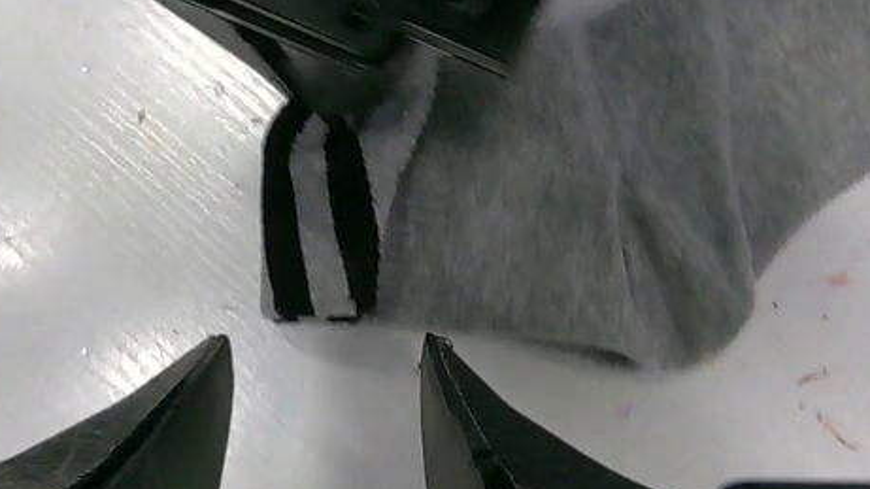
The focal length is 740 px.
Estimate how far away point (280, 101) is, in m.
0.21
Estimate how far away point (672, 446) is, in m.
0.20
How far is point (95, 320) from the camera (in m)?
0.21
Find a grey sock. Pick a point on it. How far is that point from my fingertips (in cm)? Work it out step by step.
Where the fingertips would meet: pixel (322, 360), depth ≈ 14.9 cm
Grey sock: pixel (601, 201), depth ≈ 20.2 cm
Ahead = object depth - fingertip depth = 20.2 - 14.9 = 5.3 cm
Right of the fingertips ≈ 7.4 cm
Down from the fingertips ≈ -3.7 cm
Straight-line distance = √(ahead² + right² + down²) = √(5.3² + 7.4² + (-3.7)²) = 9.8 cm
